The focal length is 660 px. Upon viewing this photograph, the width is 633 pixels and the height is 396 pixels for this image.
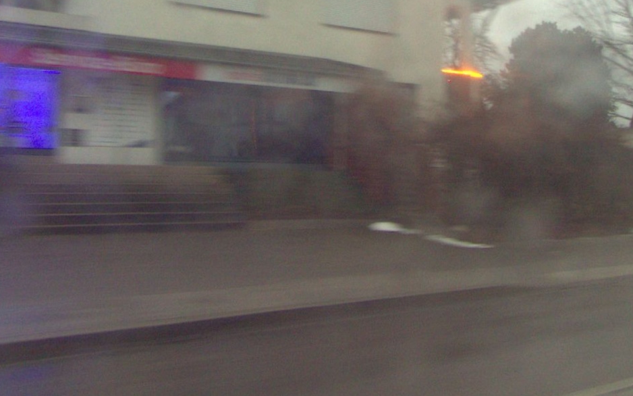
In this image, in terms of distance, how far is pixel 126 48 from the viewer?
13950 millimetres

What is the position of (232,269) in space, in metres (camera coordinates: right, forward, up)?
(-1.22, 9.68, -0.99)

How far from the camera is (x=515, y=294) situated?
9.05 m

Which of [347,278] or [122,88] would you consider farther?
[122,88]

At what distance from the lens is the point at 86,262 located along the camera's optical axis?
9.85 meters

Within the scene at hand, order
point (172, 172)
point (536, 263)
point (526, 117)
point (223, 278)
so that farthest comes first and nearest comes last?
1. point (526, 117)
2. point (172, 172)
3. point (536, 263)
4. point (223, 278)

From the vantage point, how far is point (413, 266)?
405 inches

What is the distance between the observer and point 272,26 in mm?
17229

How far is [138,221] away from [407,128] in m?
6.12

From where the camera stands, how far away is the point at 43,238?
11556 mm

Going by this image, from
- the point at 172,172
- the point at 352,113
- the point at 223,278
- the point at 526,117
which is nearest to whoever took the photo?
the point at 223,278

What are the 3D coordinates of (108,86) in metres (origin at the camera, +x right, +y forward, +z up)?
(-4.78, 15.14, 2.47)

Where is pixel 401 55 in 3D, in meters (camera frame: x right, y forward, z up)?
(2.50, 19.38, 4.02)

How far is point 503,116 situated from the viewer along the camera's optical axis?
1536 cm

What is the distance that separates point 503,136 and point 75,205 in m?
9.38

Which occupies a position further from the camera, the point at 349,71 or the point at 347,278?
the point at 349,71

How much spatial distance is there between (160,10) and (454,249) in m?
8.87

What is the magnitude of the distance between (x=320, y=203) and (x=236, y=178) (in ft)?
6.53

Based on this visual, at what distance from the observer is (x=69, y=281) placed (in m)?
8.59

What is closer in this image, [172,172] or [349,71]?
[172,172]

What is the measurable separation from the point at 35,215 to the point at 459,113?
29.9 ft

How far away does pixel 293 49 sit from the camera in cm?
1754

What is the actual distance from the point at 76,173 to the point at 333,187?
5870 mm
